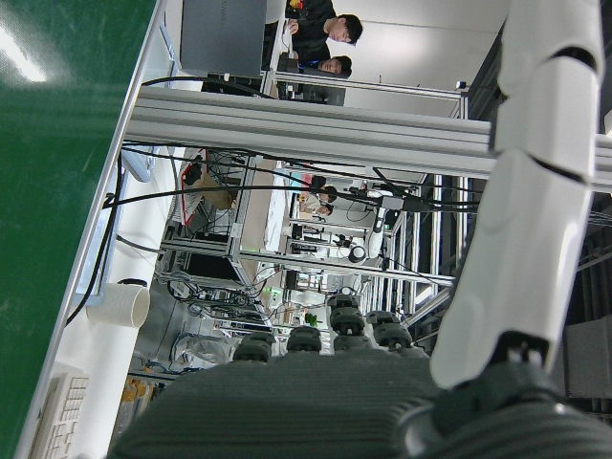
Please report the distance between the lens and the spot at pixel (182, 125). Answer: Around 19 inches.
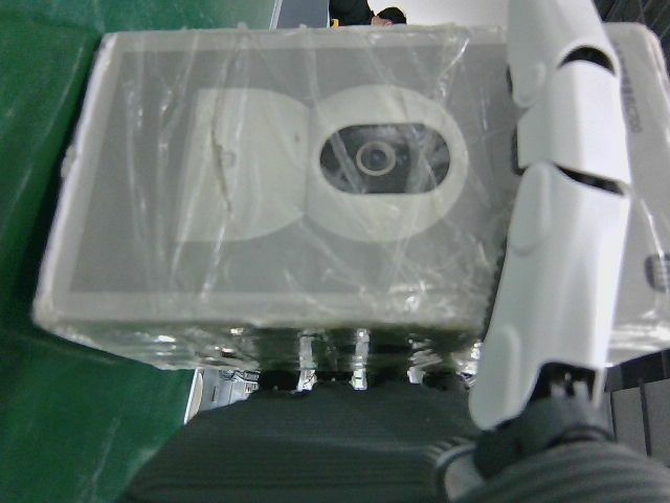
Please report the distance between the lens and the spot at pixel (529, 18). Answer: Around 4 inches.
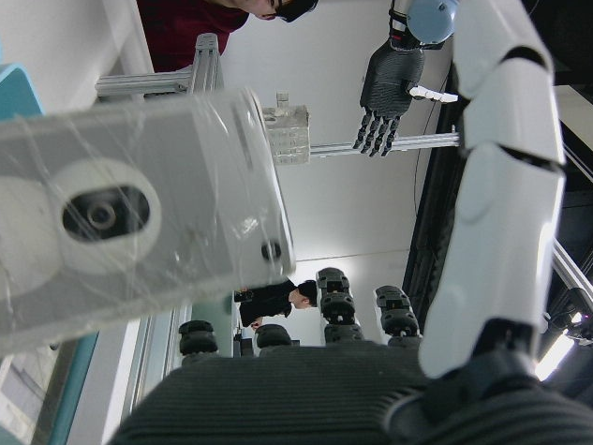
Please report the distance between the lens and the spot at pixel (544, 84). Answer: Around 3 inches.
